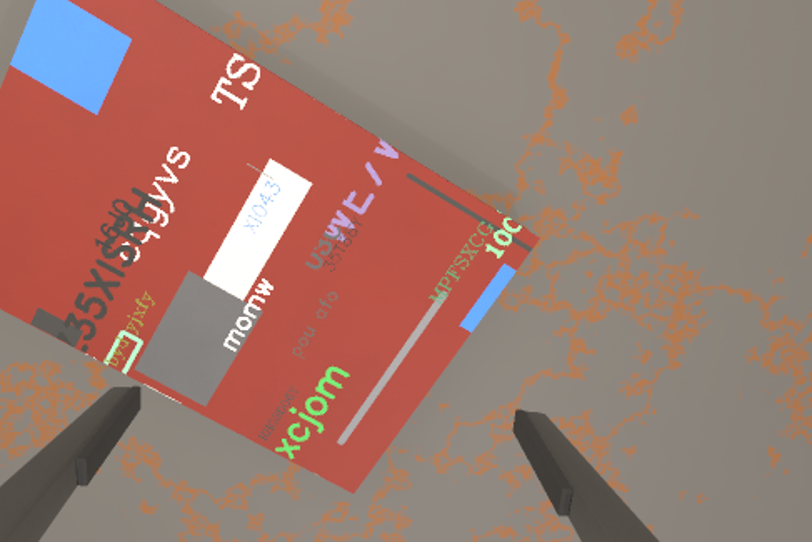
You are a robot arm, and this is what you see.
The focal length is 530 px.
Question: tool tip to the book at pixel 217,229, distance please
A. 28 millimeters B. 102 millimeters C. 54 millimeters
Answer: B

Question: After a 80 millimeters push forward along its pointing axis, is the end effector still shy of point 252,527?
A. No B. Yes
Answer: B

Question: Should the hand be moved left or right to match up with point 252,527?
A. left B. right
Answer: A

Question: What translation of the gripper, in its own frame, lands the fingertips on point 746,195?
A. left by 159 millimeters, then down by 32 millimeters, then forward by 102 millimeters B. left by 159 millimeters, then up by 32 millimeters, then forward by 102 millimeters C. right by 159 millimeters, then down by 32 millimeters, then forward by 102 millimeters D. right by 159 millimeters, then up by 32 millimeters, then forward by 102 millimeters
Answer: D

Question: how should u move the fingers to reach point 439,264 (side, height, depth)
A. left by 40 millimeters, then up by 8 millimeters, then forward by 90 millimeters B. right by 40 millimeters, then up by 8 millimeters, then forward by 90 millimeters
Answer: B

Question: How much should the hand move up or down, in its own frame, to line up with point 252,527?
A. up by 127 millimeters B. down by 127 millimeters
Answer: B

